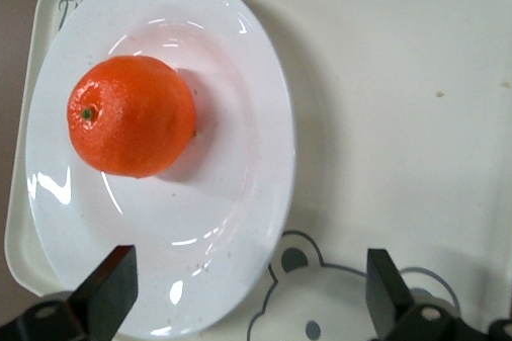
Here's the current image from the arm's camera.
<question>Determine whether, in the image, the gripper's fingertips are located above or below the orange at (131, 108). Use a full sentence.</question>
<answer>The gripper's fingertips appear below the orange at (131, 108) in the image.</answer>
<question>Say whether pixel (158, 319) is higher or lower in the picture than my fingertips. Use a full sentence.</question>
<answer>In the picture, pixel (158, 319) appears lower than the fingertips.</answer>
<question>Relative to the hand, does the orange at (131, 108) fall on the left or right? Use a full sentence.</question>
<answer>From the hand's current position, the orange at (131, 108) is to the left.</answer>
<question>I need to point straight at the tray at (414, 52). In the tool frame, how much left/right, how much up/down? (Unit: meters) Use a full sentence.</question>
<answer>Aligning the claw with the tray at (414, 52) in gripper coordinates takes 0.079 m to the right and 0.087 m up.</answer>
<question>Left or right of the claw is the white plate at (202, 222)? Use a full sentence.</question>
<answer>Compared with the jaws, the white plate at (202, 222) is off to the left.</answer>
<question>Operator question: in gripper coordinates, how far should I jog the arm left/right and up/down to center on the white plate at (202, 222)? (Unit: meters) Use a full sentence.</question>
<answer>To center the white plate at (202, 222) on the tool axis, the gripper moves 0.039 m to the left and 0.021 m down.</answer>
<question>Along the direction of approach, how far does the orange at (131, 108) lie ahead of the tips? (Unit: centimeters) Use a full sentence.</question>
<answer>Counting only the direction the gripper points, the orange at (131, 108) is ahead of the jaw tips by 5.3 cm.</answer>
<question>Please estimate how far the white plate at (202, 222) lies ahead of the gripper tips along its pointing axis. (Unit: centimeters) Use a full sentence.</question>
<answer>Only counting the approach direction, the white plate at (202, 222) is forward of the fingertip plane by 9.0 cm.</answer>
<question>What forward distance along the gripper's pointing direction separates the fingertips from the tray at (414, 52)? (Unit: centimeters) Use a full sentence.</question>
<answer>Along the tool axis, the tray at (414, 52) sits beyond the tool tip by 4.4 cm.</answer>
